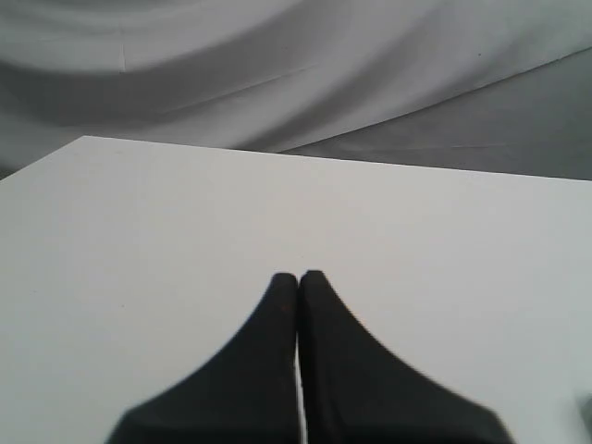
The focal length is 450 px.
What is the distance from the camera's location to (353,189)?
62.1cm

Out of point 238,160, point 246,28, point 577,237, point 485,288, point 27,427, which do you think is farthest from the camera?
point 246,28

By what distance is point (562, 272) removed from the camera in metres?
0.459

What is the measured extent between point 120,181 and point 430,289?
439mm

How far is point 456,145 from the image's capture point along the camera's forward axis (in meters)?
1.225

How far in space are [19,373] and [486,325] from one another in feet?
1.232

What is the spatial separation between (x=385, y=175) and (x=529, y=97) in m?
0.696

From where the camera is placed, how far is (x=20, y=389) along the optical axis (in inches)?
13.14

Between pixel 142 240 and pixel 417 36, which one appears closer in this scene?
pixel 142 240

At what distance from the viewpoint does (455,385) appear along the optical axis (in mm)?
338

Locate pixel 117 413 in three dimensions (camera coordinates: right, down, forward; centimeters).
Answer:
(-12.2, 14.6, 31.6)

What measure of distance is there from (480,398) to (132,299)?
30.2cm

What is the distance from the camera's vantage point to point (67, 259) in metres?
0.478

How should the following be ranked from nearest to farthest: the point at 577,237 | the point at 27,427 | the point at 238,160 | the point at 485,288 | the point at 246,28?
the point at 27,427 < the point at 485,288 < the point at 577,237 < the point at 238,160 < the point at 246,28

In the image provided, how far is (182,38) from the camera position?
1108 mm

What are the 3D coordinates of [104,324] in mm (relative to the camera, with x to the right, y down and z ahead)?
(-163, 105, 395)

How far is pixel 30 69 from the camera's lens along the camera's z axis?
1.178 m

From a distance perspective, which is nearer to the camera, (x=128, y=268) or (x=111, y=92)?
(x=128, y=268)

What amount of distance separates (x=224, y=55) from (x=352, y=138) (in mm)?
401

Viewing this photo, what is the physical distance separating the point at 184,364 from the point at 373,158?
99.9 cm

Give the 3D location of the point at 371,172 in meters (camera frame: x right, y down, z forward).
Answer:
(0.113, -0.043, 0.669)

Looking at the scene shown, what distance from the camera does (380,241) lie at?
50.6 centimetres

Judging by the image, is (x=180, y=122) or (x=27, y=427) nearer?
(x=27, y=427)
